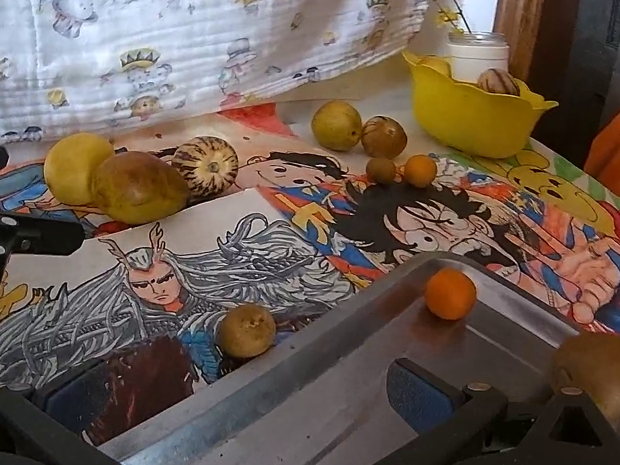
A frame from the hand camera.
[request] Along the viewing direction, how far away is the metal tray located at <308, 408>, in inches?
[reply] approximately 7.3 in
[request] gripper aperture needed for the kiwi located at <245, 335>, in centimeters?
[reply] approximately 2.7 cm
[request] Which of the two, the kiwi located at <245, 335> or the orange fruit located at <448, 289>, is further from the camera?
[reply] the orange fruit
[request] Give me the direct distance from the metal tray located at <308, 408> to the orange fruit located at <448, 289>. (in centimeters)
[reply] approximately 11.3 cm
